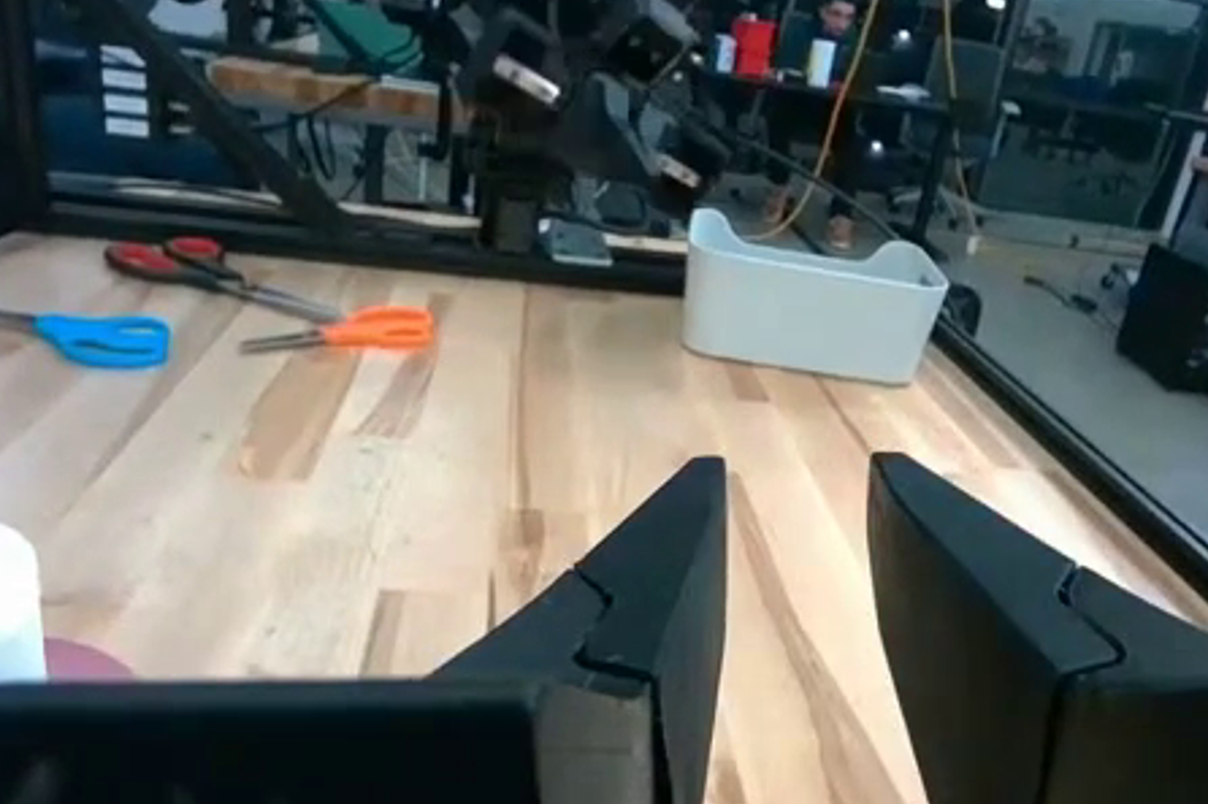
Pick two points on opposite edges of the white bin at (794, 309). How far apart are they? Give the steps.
Physical span ~ 18.3 cm
Edge pixels: (686, 278), (935, 320)
Apparent span = sqrt((935 - 686)**2 + (320 - 278)**2) = 253 px
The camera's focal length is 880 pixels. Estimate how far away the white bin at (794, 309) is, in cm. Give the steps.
Depth = focal length * physical span / apparent span = 880 * 18.3 / 253 = 63.7 cm
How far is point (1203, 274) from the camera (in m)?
3.36
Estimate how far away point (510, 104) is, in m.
0.54
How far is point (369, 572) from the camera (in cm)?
36.7
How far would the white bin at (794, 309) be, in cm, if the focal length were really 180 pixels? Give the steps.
Depth = focal length * physical span / apparent span = 180 * 18.3 / 253 = 13.0 cm
